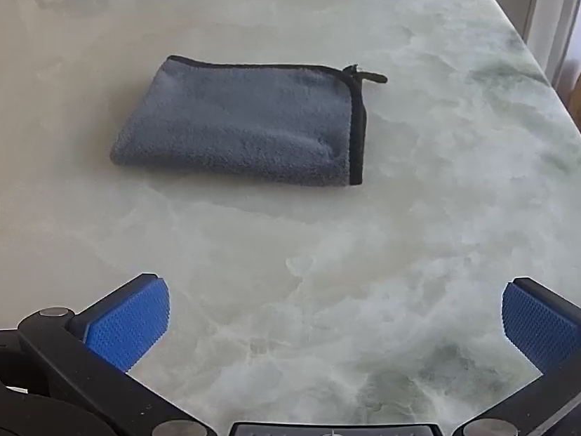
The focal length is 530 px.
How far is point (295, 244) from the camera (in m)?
0.340
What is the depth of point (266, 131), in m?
0.395
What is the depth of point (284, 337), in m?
0.286
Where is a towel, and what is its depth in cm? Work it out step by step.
Pixel: (277, 122)
Endpoints: (138, 104), (365, 129)
Size in pixels = √((365 - 138)² + (129 - 104)²) = 228 px
True size ≈ 18.7 cm
Distance = focal length · true size / size in pixels = 530 · 18.7 / 228 = 43.5 cm
